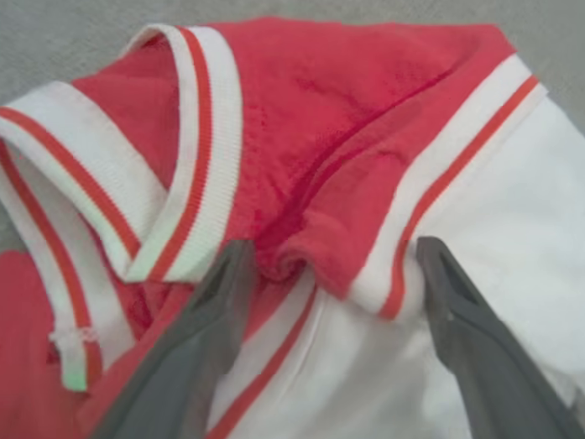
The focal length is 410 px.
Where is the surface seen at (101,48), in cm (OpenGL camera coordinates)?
(-9.1, 8.2, -19.9)

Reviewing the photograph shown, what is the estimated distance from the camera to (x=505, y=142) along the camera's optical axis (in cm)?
13.4

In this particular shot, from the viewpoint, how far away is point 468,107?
134mm

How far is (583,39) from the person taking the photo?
0.320 metres

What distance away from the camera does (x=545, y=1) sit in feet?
1.095

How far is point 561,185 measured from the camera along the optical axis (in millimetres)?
139

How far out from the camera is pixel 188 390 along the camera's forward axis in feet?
0.234

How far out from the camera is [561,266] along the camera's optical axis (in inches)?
5.13

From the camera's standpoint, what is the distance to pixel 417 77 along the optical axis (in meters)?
0.143

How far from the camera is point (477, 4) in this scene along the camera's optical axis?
0.300 meters

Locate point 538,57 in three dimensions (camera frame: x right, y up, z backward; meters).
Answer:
(0.185, 0.122, -0.284)
